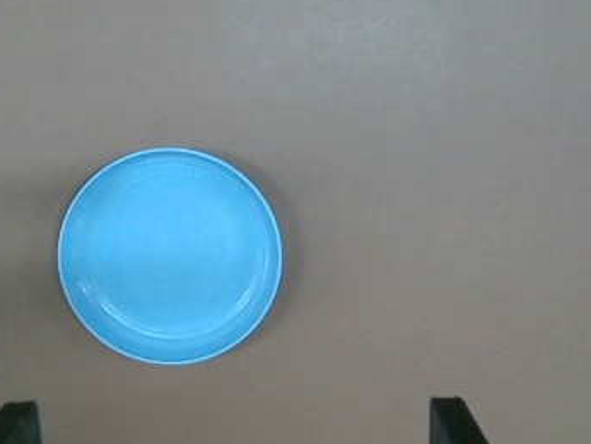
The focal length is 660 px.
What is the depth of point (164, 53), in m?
0.587
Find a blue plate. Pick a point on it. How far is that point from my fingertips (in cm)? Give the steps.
Where the fingertips would meet: at (236, 408), depth ~ 16.4 cm
Blue plate: at (168, 255), depth ~ 60.3 cm
Ahead = object depth - fingertip depth = 60.3 - 16.4 = 43.9 cm
Right of the fingertips ~ -9.1 cm
Down from the fingertips ~ 1.9 cm
Distance = sqrt(ahead**2 + right**2 + down**2) = sqrt(43.9**2 + (-9.1)**2 + 1.9**2) = 44.9 cm
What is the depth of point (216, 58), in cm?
58.9
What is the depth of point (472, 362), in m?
0.635
